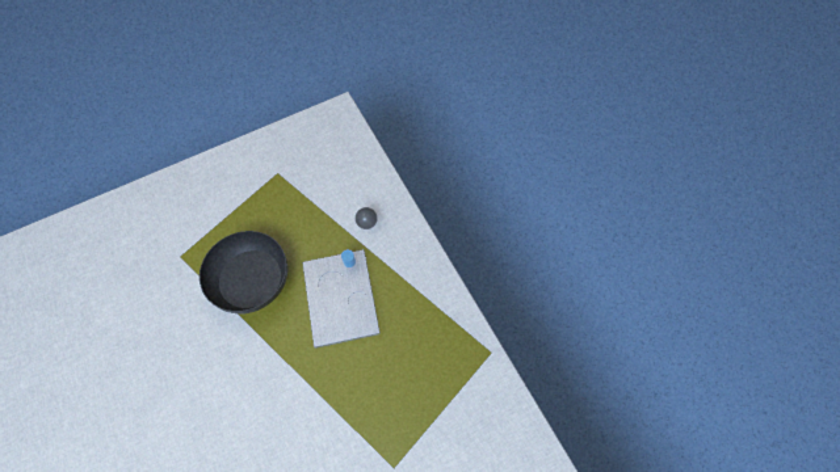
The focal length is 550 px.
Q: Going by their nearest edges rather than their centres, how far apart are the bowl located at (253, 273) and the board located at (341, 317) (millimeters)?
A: 31
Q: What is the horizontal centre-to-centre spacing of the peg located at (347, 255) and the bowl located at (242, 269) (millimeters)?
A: 184
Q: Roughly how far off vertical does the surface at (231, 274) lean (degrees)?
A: 90
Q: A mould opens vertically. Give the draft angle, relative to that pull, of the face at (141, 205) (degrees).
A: 90
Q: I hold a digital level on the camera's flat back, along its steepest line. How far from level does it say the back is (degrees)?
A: 26
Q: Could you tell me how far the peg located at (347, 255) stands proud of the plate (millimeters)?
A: 28
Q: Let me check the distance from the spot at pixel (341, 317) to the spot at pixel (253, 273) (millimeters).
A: 189
